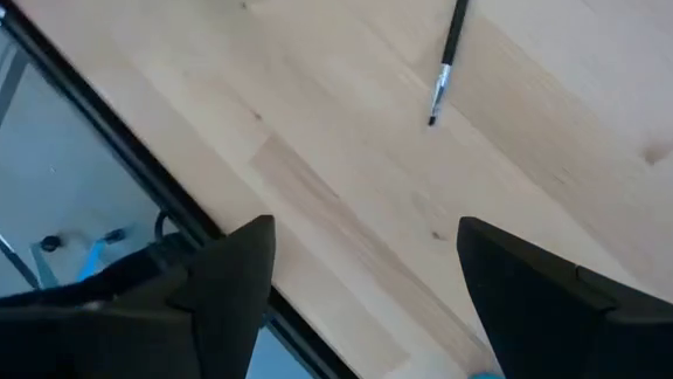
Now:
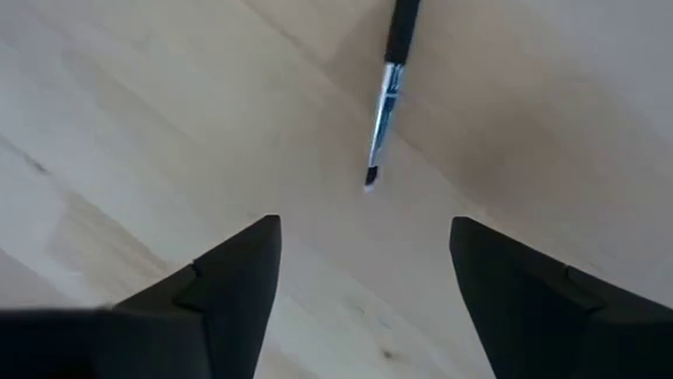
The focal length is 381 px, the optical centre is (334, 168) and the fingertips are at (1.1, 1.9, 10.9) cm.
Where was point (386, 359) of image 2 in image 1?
[434, 237]
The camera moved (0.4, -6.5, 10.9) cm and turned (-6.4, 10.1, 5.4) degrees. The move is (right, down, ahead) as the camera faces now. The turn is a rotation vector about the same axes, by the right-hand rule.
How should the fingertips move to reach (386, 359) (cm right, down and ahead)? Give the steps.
In image 1: (434, 237)
Lens distortion: small
Without the rotation = (434, 237) rotated by (6.4, -10.1, -5.4) degrees = (368, 186)
Parallax in y = 186 - 359 = -173 px
Pixels from centre = 186 - 168 = 18 px
Depth = (focal length * move down - pixels from centre * move ahead) / parallax = (381 * (-6.5) - 18 * 10.9) / (-173) = (-2476.5 - 196.2) / (-173) = -2672.7 / (-173) = 15.4 cm
Right of the camera = (x - centre x) * depth / focal length = (386 - 334) * 15.4 / 381 = 2.1 cm
Down from the camera = (y - centre y) * depth / focal length = (359 - 168) * 15.4 / 381 = 7.7 cm
From the fingertips = (right, down, depth) - fingertips = (2.1, 7.7, 15.4) - (1.1, 1.9, 10.9) = (1.0, 5.8, 4.5) cm
Would closing now pinch that exact spot? no
